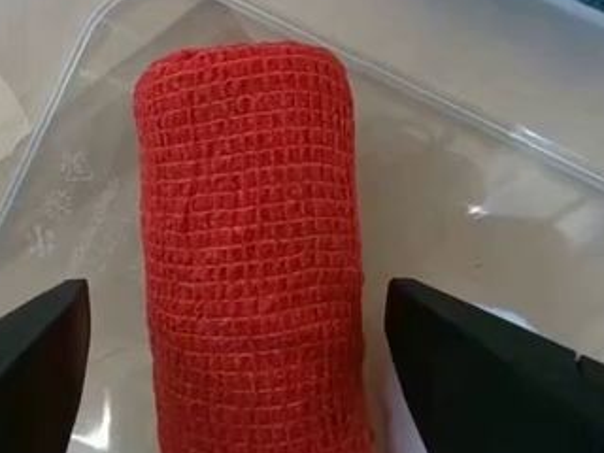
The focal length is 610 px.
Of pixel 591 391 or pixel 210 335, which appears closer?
pixel 591 391

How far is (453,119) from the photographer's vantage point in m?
0.138

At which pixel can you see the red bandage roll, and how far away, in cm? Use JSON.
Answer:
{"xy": [251, 257], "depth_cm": 9.4}

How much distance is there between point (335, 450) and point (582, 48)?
0.317ft

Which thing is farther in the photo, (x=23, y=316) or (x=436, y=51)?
(x=436, y=51)

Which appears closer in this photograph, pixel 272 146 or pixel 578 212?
pixel 272 146

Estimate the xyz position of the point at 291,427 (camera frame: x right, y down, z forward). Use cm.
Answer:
(-0.2, 3.0, 9.5)

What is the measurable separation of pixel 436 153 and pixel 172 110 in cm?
6.5

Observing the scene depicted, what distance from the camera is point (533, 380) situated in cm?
7.6

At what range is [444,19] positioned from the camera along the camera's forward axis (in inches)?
5.32

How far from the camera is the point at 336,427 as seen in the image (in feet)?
0.322

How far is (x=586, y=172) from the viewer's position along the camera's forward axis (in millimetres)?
140

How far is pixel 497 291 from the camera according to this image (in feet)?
0.466

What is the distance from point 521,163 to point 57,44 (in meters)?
0.106

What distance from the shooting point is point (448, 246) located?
14.1cm

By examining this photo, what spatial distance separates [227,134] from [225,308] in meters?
0.027

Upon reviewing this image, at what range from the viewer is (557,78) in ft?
0.450

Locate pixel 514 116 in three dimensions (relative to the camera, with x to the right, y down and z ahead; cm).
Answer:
(4.4, -2.4, 13.8)
